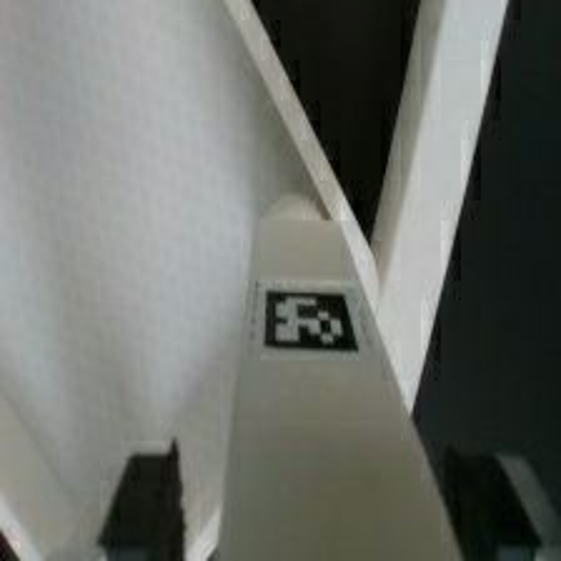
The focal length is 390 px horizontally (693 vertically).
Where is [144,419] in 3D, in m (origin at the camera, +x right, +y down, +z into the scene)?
(-0.066, 0.038, 0.185)

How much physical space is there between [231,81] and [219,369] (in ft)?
0.237

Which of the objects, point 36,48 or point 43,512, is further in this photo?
point 43,512

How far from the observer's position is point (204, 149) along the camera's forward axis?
16.8cm

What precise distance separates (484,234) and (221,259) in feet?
0.384

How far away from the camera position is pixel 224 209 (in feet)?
0.564

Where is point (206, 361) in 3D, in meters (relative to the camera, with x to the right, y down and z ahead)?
(-0.036, 0.022, 0.181)

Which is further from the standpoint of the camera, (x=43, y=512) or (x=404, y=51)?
(x=43, y=512)

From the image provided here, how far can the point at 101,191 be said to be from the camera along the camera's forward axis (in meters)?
0.171

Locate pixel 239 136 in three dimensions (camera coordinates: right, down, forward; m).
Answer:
(-0.019, -0.033, 0.168)

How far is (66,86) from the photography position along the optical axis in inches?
6.49

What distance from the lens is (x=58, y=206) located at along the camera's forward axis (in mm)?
172

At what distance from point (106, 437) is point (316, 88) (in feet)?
0.433

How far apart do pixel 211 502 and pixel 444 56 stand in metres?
0.145

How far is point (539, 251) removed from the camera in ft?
0.584

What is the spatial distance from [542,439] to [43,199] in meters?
0.237

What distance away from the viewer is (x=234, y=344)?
0.181m

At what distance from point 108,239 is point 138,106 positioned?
0.117 feet

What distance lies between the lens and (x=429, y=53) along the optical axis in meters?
0.141

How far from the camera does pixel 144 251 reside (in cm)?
17.5
